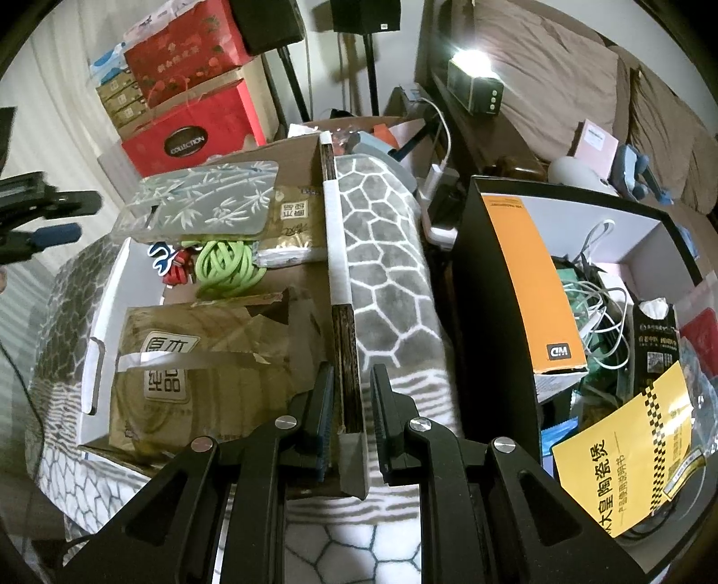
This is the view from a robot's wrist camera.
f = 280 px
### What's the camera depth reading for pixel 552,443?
Around 0.128 m.

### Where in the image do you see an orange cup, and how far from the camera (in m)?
I can't answer that: there isn't an orange cup in the photo.

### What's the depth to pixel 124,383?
I'd estimate 0.103 m.

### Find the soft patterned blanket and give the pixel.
385,269

